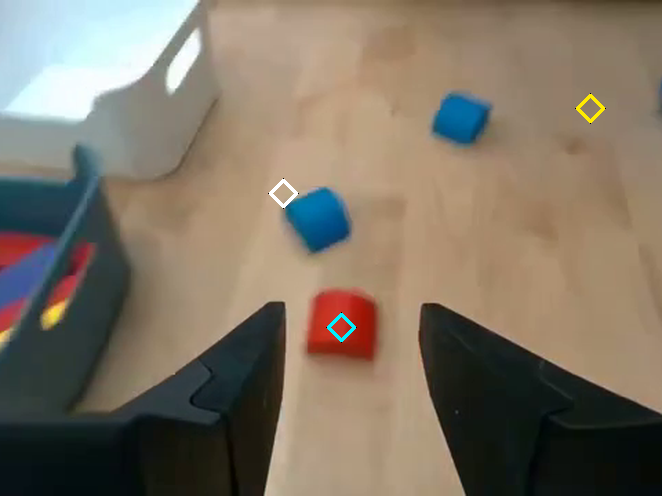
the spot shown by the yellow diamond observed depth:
0.351 m
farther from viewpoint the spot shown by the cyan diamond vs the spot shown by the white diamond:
The spot shown by the white diamond
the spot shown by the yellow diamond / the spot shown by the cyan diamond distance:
0.274 m
